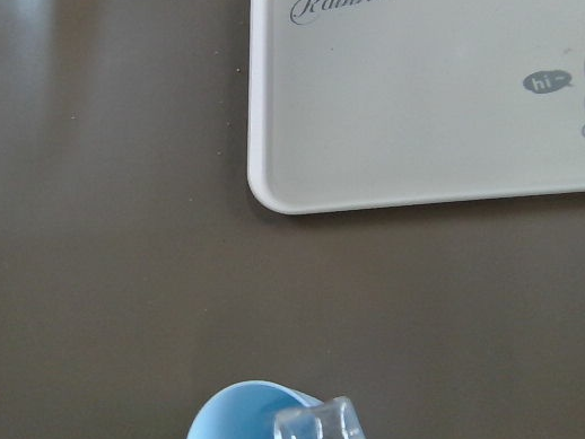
Could you work out the distance between the point at column 19, row 354 and the point at column 67, row 227 in inches? Round it.
=> Roughly 4 inches.
camera to the point at column 249, row 253 distance pls
Use inches. Round it.
=> The depth is 14 inches.
I'm trying to tell which is farther from the camera, the point at column 564, row 11 or the point at column 158, row 112.
=> The point at column 158, row 112, by depth.
Does the point at column 19, row 354 lie beyond 20 inches of the camera? (yes/no)
=> no
Please give distance of the point at column 564, row 11 from the point at column 271, row 308. Use inches. Round it.
=> Around 11 inches.
Give me the depth of the point at column 67, row 227. Use inches. Round it.
=> It's about 16 inches away.
Estimate the camera's range to the point at column 125, row 388. Use inches. Round it.
=> I'd estimate 14 inches.
Is distance camera to the point at column 271, row 308 smaller than 20 inches? (yes/no)
=> yes
